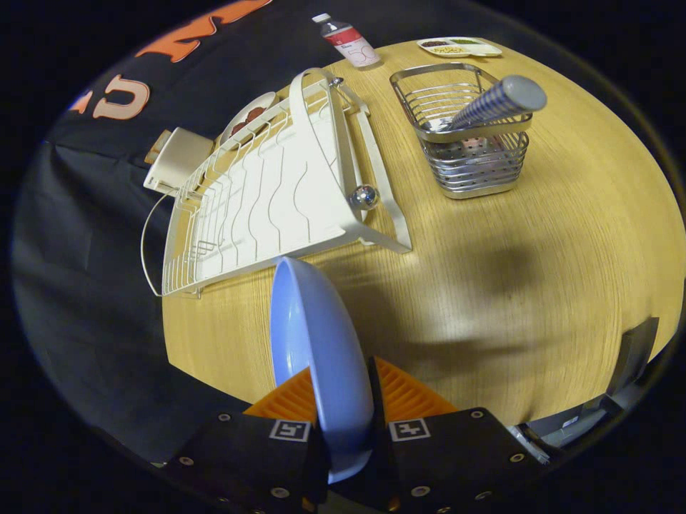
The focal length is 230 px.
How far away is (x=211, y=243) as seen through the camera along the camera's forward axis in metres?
0.378

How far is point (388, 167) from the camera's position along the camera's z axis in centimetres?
23.7

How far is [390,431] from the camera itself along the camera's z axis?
5.9cm

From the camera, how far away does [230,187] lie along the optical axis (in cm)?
38.3

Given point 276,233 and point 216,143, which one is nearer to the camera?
point 276,233

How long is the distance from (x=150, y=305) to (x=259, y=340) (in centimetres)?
88.6

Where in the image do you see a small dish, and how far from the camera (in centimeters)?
(249, 114), 43.3 centimeters

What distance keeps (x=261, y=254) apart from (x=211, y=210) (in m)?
0.214

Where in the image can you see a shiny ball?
[364, 196]

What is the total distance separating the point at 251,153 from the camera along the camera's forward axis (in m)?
0.377

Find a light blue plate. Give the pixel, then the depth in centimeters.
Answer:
(314, 343), 9.4 centimeters

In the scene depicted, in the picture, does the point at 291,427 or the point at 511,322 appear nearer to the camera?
the point at 291,427

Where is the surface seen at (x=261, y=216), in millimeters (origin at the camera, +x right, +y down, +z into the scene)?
(-117, -67, 317)

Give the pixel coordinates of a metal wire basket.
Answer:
[474,143]

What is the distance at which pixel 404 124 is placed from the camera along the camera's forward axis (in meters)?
0.235

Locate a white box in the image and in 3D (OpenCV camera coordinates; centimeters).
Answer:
[178,158], at (-41.2, -28.7, 42.6)

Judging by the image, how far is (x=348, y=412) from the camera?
7.4cm

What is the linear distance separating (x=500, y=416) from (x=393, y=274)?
0.641 feet

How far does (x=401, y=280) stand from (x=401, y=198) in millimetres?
92

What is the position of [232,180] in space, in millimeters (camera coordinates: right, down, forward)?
(-209, -167, 388)

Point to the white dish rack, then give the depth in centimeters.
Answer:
(264, 200), 32.2 centimeters

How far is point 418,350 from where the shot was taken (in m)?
0.186

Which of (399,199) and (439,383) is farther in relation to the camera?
(399,199)
